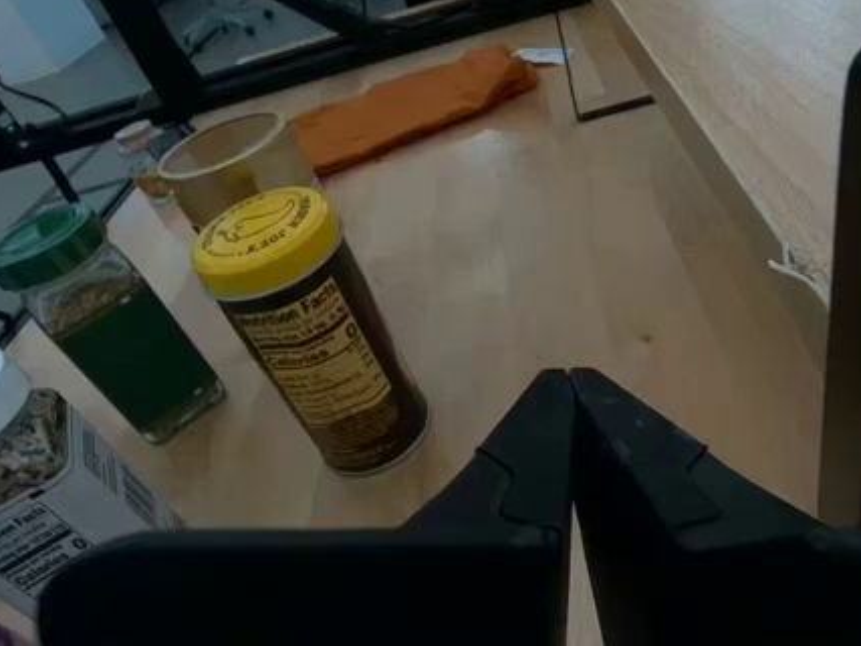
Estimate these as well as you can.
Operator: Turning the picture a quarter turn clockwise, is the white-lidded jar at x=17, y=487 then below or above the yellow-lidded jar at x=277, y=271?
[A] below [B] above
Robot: [B] above
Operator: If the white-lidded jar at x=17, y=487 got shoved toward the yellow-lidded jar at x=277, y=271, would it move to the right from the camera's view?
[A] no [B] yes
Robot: [B] yes
